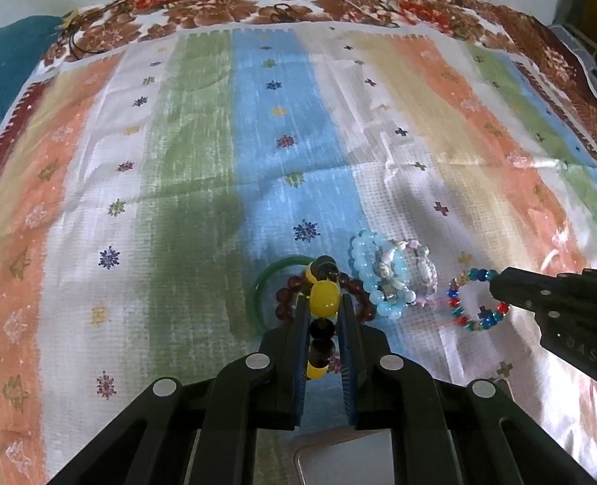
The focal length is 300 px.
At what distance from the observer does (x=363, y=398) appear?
0.214 ft

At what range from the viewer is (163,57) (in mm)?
406

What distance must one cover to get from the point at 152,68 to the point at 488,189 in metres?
0.53

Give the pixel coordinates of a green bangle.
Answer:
[261, 281]

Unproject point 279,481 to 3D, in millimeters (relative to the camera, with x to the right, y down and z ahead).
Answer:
(-18, 171, 165)

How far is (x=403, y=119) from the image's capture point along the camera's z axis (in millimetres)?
351

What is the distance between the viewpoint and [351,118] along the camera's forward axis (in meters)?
0.34

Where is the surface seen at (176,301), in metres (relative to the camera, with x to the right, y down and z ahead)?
(-0.101, 0.048, 0.230)

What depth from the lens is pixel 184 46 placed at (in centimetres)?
42.8

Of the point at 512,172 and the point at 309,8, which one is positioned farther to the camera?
the point at 309,8

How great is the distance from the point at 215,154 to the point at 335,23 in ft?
1.47

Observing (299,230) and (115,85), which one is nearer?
(299,230)

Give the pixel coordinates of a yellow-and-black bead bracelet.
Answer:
(323, 298)

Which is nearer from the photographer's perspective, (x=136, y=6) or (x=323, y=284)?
(x=323, y=284)

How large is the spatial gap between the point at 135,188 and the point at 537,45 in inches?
45.30

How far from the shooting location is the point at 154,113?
33.6 centimetres

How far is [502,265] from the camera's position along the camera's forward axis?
258mm

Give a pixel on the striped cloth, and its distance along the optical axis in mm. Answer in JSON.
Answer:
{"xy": [201, 183], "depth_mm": 290}

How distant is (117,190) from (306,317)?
0.905 feet

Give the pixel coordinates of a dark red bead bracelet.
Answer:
(357,291)

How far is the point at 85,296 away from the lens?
0.718ft
